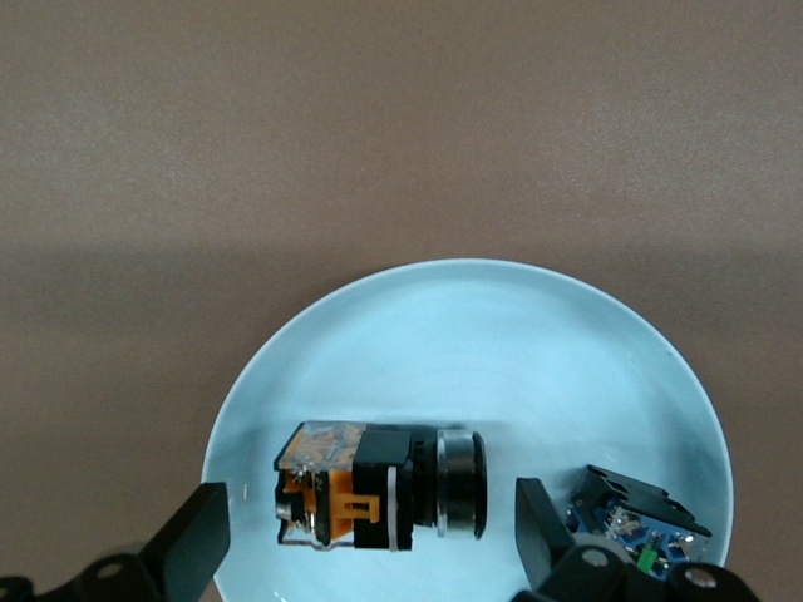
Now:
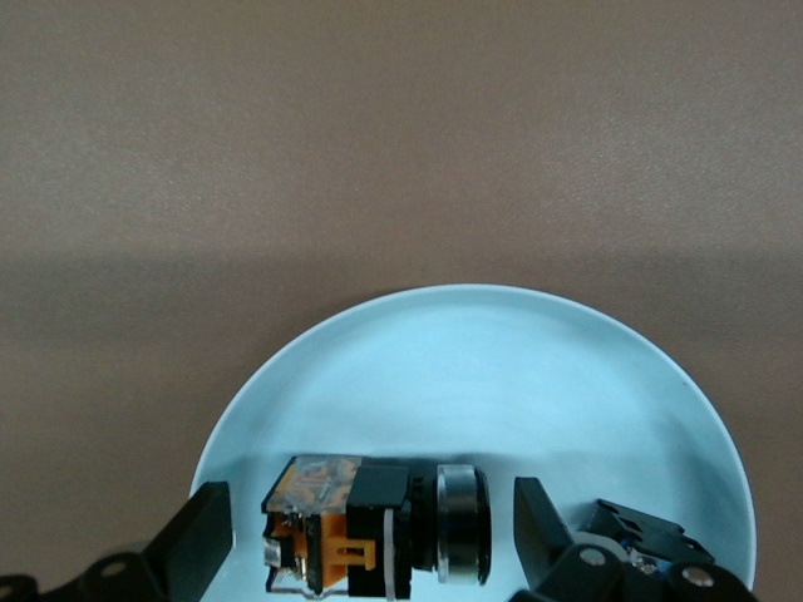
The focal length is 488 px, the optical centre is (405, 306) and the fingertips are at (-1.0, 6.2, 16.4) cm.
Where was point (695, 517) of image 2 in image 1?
[678, 482]
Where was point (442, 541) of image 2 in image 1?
[441, 497]
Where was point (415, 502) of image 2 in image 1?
[417, 462]
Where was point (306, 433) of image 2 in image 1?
[314, 401]
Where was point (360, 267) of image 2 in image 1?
[366, 244]
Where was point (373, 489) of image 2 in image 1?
[377, 451]
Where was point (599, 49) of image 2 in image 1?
[594, 37]
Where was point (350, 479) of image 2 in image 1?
[356, 442]
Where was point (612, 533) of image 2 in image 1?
[601, 494]
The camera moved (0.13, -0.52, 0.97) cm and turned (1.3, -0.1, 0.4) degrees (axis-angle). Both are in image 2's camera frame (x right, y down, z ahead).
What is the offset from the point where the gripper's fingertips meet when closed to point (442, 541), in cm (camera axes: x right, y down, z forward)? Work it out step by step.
Match in image 1: (441, 497)
Lens distortion: small
Without the rotation = (441, 497) rotated by (-1.3, 0.1, -0.4) degrees = (444, 510)
Disparity in y = 510 − 541 = -31 px
Pixels from centre = 510 − 306 = 204 px
Depth = (focal length × move down − pixels from centre × move ahead) / disparity = (488 × (-0.52) − 204 × 0.97) / (-31) = (-253.76 − 197.88) / (-31) = -451.64 / (-31) = 14.6 cm
Right of the camera = (x − centre x) × depth / focal length = (442 − 405) × 14.6 / 488 = 1.1 cm
Down from the camera = (y − centre y) × depth / focal length = (541 − 306) × 14.6 / 488 = 7.0 cm
Offset = (right, down, depth) − fingertips = (1.1, 7.0, 14.6) − (-1.0, 6.2, 16.4) = (2.1, 0.8, -1.8) cm
Between the fingers? maybe
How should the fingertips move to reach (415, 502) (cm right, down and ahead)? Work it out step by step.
Match in image 1: (417, 462)
Lens distortion: small
Without the rotation = (417, 462) rotated by (-1.3, 0.1, -0.4) degrees = (419, 474)
Disparity in y = 474 − 502 = -28 px
Pixels from centre = 474 − 306 = 168 px
Depth = (focal length × move down − pixels from centre × move ahead) / disparity = (488 × (-0.52) − 168 × 0.97) / (-28) = (-253.76 − 162.96) / (-28) = -416.72 / (-28) = 14.9 cm
Right of the camera = (x − centre x) × depth / focal length = (415 − 405) × 14.9 / 488 = 0.3 cm
Down from the camera = (y − centre y) × depth / focal length = (502 − 306) × 14.9 / 488 = 6.0 cm
Offset = (right, down, depth) − fingertips = (0.3, 6.0, 14.9) − (-1.0, 6.2, 16.4) = (1.3, -0.2, -1.5) cm
Between the fingers? yes
